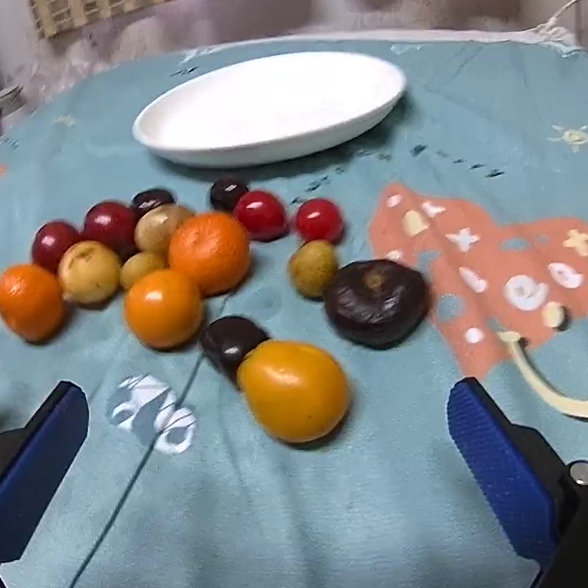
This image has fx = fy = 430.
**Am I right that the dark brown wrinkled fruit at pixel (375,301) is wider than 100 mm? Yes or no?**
No.

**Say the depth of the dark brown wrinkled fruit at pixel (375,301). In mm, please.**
Around 184 mm.

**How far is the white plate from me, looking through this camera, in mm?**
Around 423 mm.

